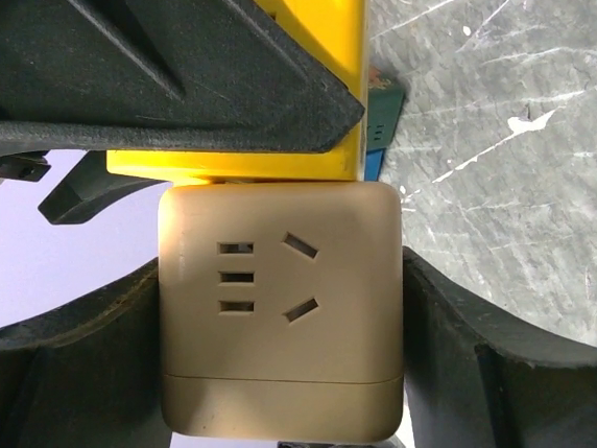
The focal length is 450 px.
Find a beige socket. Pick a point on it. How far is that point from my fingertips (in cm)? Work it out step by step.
Where the fingertips would meet: at (298, 253), depth ≈ 14.9 cm
Beige socket: at (280, 252), depth ≈ 9.8 cm
Ahead = object depth - fingertip depth = 9.8 - 14.9 = -5.1 cm
Right of the fingertips ≈ -0.2 cm
Down from the fingertips ≈ -0.6 cm
Straight-line distance = √(ahead² + right² + down²) = √((-5.1)² + (-0.2)² + (-0.6)²) = 5.1 cm
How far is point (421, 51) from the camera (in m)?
0.36
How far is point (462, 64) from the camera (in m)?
0.33
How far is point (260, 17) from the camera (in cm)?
8.9
